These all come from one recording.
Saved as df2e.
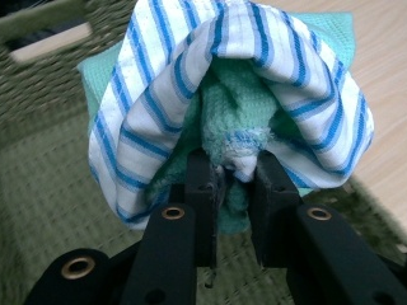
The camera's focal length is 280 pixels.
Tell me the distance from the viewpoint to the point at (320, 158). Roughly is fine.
about 95 mm
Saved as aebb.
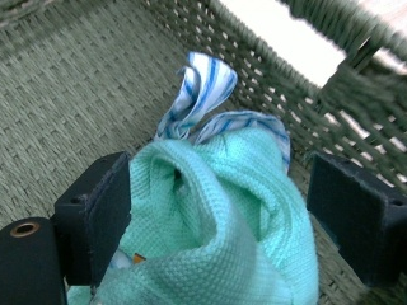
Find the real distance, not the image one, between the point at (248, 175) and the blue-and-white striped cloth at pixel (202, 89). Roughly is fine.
about 58 mm
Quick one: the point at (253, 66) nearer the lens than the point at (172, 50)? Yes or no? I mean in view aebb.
yes
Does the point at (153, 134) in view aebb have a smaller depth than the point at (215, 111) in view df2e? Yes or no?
no
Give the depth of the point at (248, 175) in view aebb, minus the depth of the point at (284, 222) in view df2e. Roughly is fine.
88 mm
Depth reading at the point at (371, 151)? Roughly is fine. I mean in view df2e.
about 309 mm
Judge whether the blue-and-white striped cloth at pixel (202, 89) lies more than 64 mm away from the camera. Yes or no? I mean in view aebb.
yes
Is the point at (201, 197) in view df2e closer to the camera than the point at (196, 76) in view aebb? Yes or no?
yes
